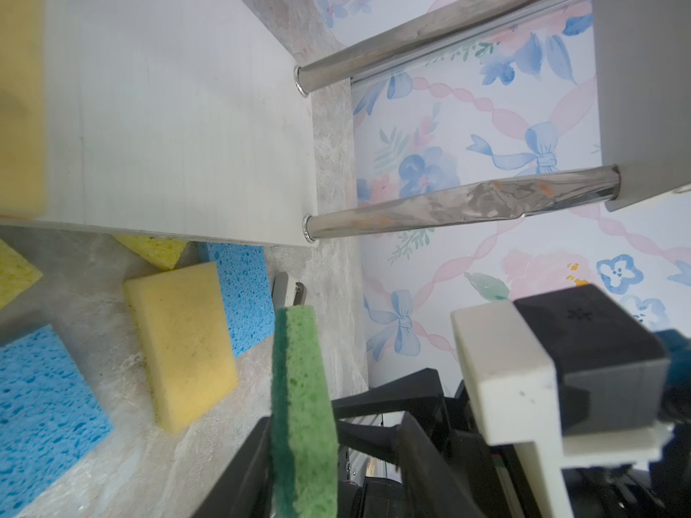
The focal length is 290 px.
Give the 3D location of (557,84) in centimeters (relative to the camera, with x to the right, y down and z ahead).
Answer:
(39.7, -30.6, 55.9)

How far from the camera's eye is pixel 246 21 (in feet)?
0.85

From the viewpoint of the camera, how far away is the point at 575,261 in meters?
0.54

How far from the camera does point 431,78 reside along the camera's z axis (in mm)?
660

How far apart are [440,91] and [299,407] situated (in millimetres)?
719

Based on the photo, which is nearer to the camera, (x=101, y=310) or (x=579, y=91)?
(x=101, y=310)

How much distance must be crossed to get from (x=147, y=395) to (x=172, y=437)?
4.3 cm

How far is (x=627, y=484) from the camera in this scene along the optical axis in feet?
0.45

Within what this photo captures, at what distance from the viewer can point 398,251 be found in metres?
0.68

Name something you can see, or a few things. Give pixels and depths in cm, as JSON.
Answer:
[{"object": "small grey clip", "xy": [289, 289], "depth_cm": 35.9}]

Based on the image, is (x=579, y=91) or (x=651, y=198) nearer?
(x=651, y=198)

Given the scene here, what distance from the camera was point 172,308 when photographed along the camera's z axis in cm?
22.3

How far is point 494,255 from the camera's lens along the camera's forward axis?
59.2 centimetres

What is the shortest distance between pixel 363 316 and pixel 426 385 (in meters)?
0.47

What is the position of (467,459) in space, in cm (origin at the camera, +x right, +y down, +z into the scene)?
(5.6, 8.6, 13.3)

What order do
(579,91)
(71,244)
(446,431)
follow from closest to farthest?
(446,431) < (71,244) < (579,91)

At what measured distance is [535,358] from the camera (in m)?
0.08

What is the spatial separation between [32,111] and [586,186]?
31.5 centimetres
